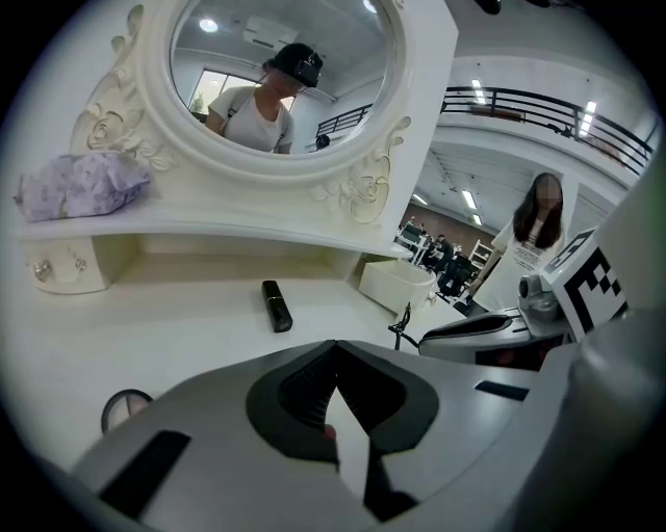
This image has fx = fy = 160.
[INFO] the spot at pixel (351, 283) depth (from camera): 31.2 cm
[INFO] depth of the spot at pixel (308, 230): 22.0 cm
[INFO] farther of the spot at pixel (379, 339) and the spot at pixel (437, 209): The spot at pixel (437, 209)
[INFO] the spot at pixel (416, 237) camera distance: 446.8 cm
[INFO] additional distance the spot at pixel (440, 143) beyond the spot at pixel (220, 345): 167.6 cm
